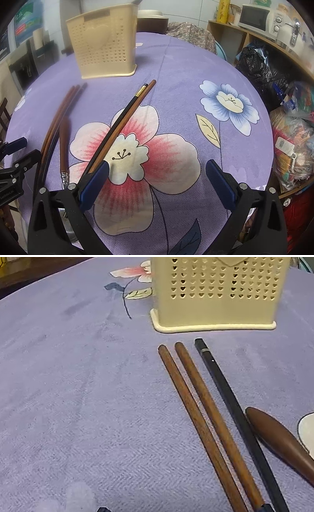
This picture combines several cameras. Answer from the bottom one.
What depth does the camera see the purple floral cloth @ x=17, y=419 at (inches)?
7.0 inches.
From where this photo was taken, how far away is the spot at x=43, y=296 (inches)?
15.4 inches.
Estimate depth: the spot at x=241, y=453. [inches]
5.8 inches.
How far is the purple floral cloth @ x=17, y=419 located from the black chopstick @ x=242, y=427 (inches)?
6.1 inches.
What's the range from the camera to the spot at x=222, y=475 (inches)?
5.3 inches.
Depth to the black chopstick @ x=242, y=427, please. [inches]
6.3 inches.
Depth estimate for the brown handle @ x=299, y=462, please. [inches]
5.1 inches.
